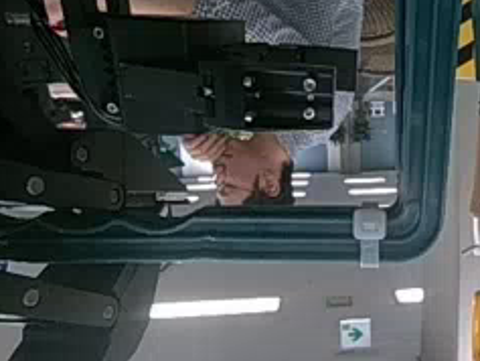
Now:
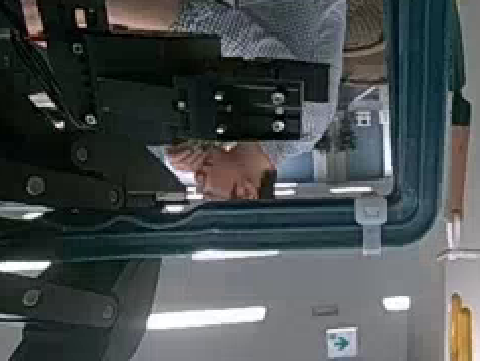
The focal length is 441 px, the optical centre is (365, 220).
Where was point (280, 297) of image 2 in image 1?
[294, 288]
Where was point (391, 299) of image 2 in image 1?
[405, 290]
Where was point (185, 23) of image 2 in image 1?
[202, 12]
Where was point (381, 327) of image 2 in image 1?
[395, 318]
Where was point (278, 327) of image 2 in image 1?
[292, 318]
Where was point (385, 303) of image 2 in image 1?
[399, 294]
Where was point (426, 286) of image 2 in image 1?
[441, 279]
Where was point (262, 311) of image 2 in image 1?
[275, 301]
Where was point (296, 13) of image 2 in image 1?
[314, 2]
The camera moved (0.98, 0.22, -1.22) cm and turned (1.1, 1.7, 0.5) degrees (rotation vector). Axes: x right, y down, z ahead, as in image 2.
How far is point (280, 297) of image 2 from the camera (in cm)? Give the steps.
Match in image 1: (294, 288)
Lens distortion: small
With the camera's turn undone = (294, 288) rotated by (-1.1, -1.7, -0.5) degrees = (281, 298)
Parallax in x = 281 - 280 = 1 px, too small to triangulate
Depth by eye ≈ 391.4 cm
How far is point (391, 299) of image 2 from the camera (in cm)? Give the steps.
Match in image 1: (405, 290)
Lens distortion: small
With the camera's turn undone = (405, 290) rotated by (-1.1, -1.7, -0.5) degrees = (393, 298)
Parallax in x = 393 - 391 = 2 px, too small to triangulate
Depth by eye ≈ 386.0 cm
